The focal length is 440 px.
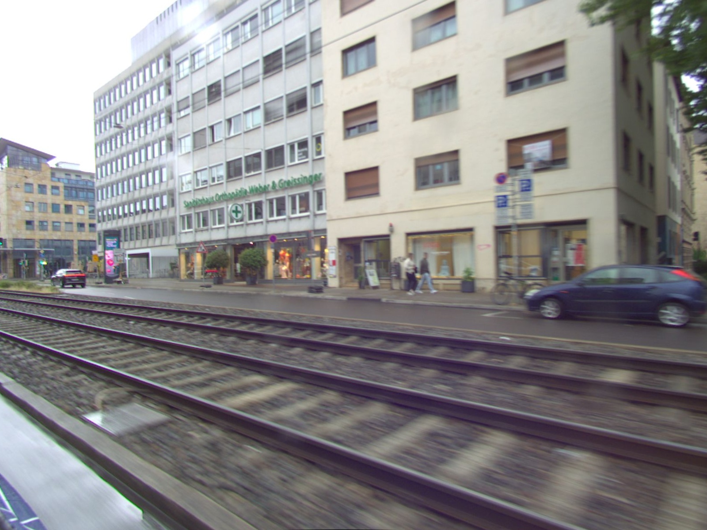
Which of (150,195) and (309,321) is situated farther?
(150,195)

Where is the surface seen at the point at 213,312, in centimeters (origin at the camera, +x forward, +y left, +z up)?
(1455, 466, -152)

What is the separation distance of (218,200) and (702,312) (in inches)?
1214

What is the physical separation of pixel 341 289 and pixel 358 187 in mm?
5434

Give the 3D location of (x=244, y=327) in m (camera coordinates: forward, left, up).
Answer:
(11.23, 2.81, -1.54)

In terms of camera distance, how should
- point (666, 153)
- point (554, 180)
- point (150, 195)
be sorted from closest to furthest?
1. point (554, 180)
2. point (666, 153)
3. point (150, 195)

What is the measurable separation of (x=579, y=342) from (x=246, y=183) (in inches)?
1092

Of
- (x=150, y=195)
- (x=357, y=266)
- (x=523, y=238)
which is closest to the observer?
(x=523, y=238)

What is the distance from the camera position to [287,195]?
2889 centimetres

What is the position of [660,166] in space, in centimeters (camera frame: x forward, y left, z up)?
(2929, -2003, 627)

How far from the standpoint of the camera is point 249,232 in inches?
1244

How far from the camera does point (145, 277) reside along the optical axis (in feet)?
170

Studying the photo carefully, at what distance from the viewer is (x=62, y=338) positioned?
33.3 ft

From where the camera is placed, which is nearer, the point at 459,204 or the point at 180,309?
the point at 180,309

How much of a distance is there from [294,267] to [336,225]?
537cm

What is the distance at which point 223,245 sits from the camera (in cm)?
3335

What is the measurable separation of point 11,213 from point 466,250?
87748 mm

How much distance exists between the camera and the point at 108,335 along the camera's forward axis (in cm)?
949

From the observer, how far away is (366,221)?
22.7 meters

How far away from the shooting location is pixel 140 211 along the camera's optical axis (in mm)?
58421

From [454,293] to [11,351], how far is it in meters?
16.0

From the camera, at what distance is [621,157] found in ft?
55.6

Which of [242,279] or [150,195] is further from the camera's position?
[150,195]
